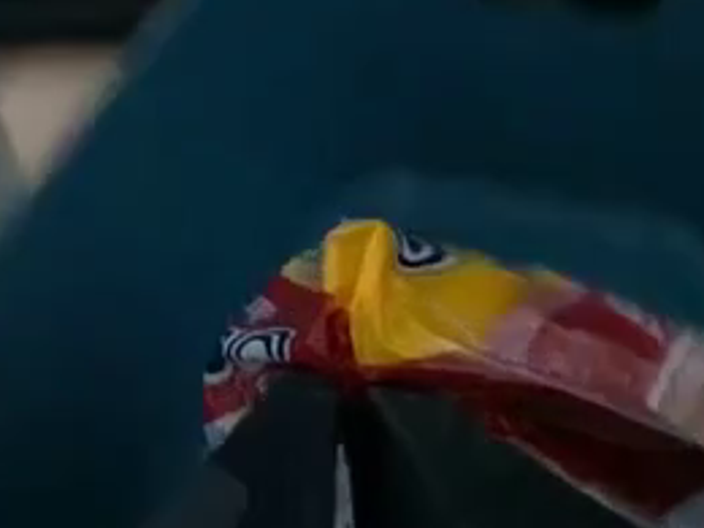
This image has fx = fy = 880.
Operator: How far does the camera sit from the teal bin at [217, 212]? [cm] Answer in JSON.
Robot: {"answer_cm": 25.8}
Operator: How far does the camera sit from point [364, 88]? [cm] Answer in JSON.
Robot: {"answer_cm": 29.9}
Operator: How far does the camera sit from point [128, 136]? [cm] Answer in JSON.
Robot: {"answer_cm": 21.0}
